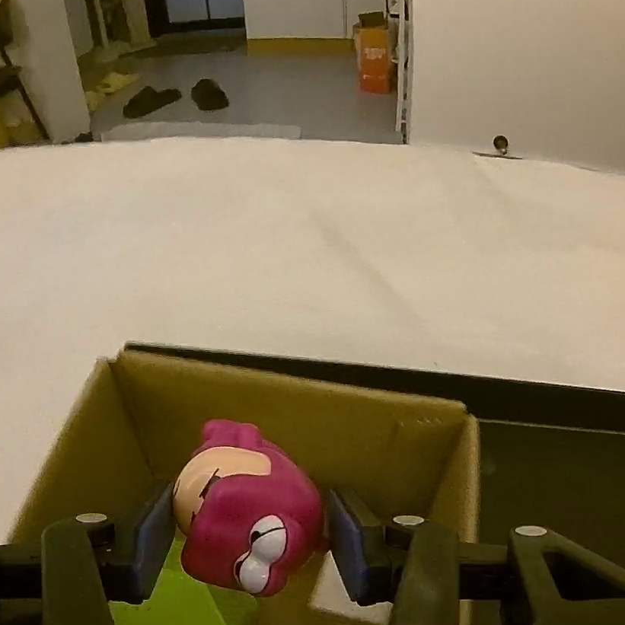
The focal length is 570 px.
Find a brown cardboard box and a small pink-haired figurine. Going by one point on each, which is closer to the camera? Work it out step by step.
Brown cardboard box: at (407, 451), depth ≈ 20.9 cm
Small pink-haired figurine: at (250, 513), depth ≈ 11.1 cm
Depths: 11.1 < 20.9
Closer: small pink-haired figurine
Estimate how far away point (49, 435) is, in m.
0.321
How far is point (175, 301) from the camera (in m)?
0.400
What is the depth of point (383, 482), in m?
0.225
